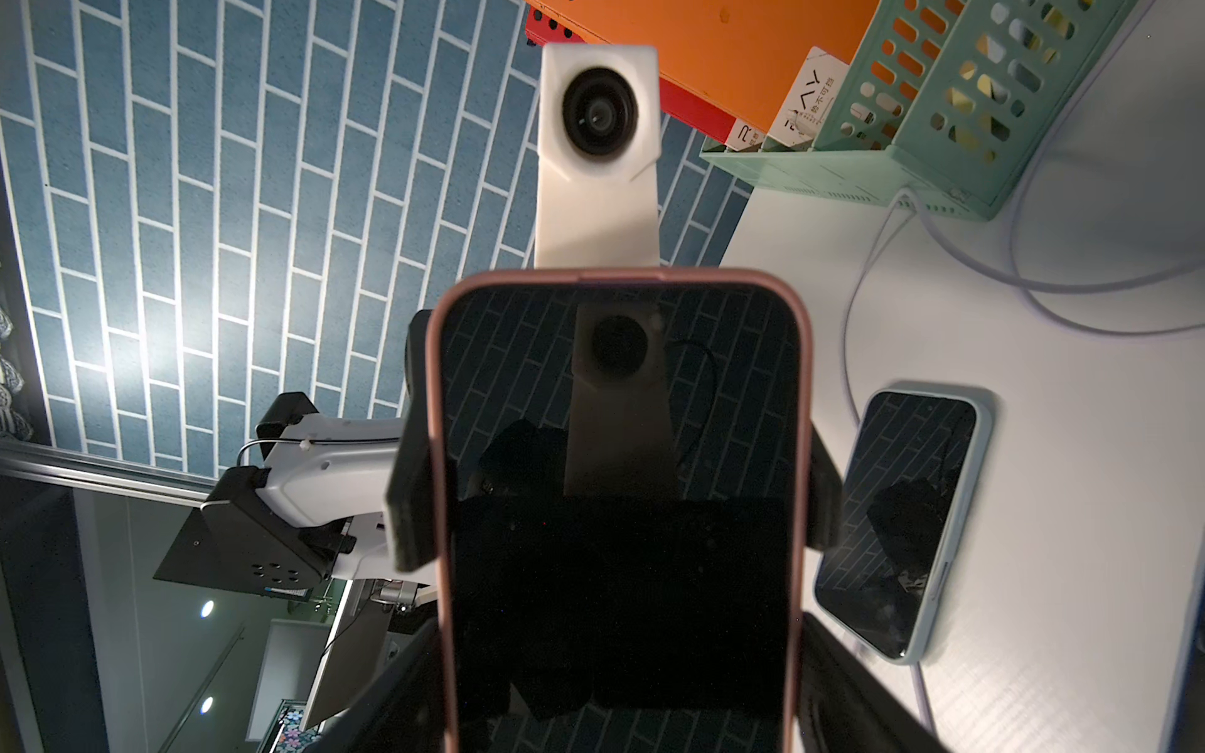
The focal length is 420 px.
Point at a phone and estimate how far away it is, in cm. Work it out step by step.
Location: (922, 435)
Edges: (863, 641), (937, 388)
Size in the image = sqrt((937 - 863)**2 + (641 - 388)**2) = 264 px
Real size ~ 15.0 cm
Depth = focal length * real size / size in the image = 420 * 15.0 / 264 = 23.9 cm
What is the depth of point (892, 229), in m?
0.328
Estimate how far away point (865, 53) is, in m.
0.287
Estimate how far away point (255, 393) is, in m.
0.602
